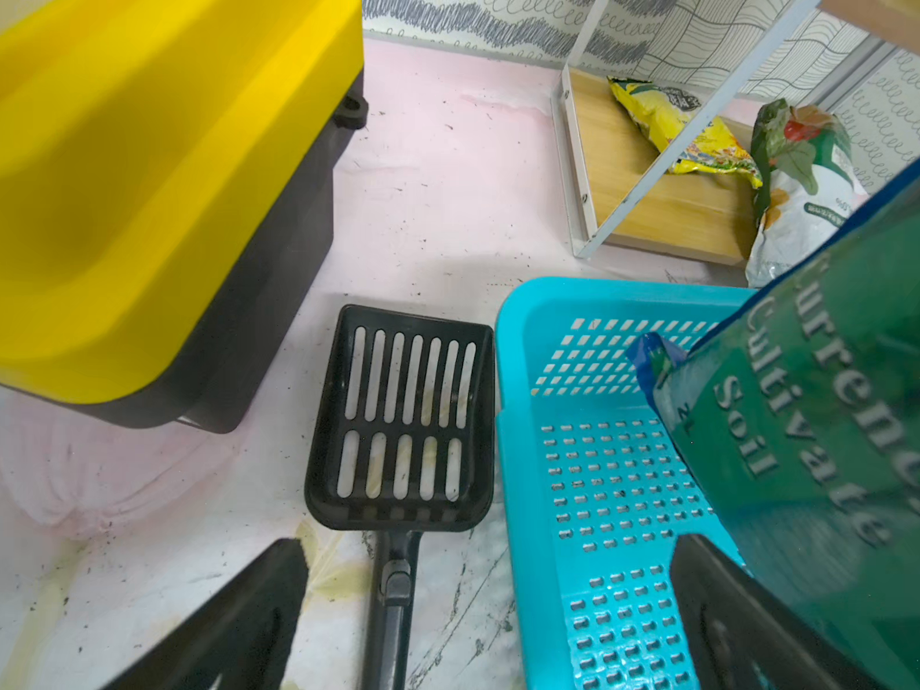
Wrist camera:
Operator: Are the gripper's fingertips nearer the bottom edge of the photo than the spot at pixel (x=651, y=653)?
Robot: no
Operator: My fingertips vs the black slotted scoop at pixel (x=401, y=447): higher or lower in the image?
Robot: lower
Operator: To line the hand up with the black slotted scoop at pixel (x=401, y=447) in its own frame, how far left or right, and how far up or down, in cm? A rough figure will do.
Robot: 5 cm to the left, 8 cm down
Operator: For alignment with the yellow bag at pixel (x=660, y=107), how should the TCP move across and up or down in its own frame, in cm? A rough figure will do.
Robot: 16 cm to the right, 10 cm up
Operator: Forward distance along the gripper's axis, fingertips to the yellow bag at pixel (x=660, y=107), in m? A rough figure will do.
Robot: about 0.35 m
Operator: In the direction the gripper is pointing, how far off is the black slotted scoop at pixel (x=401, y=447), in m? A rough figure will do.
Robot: about 0.12 m
